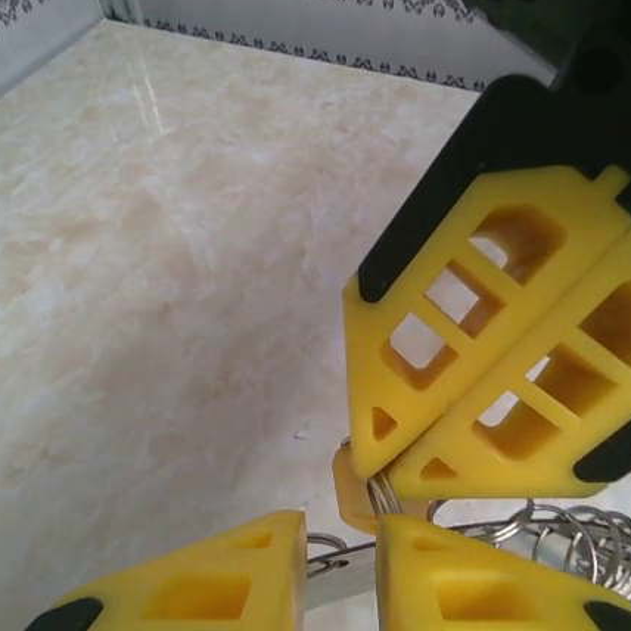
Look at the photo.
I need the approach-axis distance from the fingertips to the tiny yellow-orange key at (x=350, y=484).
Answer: Roughly 0.016 m.
